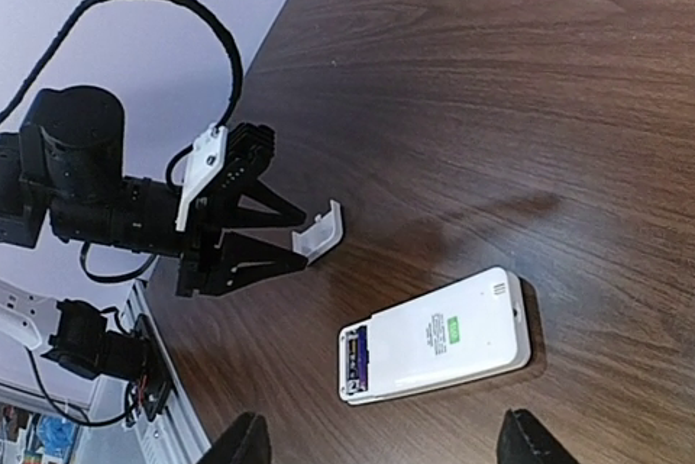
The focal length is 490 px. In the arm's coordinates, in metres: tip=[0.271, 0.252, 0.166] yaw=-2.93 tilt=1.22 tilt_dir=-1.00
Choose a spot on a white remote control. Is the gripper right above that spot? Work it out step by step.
White remote control: pixel (461, 334)
Spot straight below the gripper: (625, 443)
Offset right in the image ≈ -0.071 m
Offset up in the image ≈ 0.073 m
Image right, in the arm's axes = (cos(yaw), sin(yaw)) = (cos(-2.93), sin(-2.93)) = (-0.978, -0.210)
Image up, in the arm's axes = (-sin(yaw), cos(yaw)) = (0.210, -0.978)
Move = offset right · image right + offset up · image up = -0.071 · (-0.978, -0.210) + 0.073 · (0.210, -0.978) = (0.085, -0.056) m
New position = tip + move = (0.271, 0.252) + (0.085, -0.056) = (0.356, 0.196) m
Distance to move = √(0.085² + (-0.056)²) = 0.102 m
Lined up (within 0.02 m)? 0.102 ≥ 0.02, so no
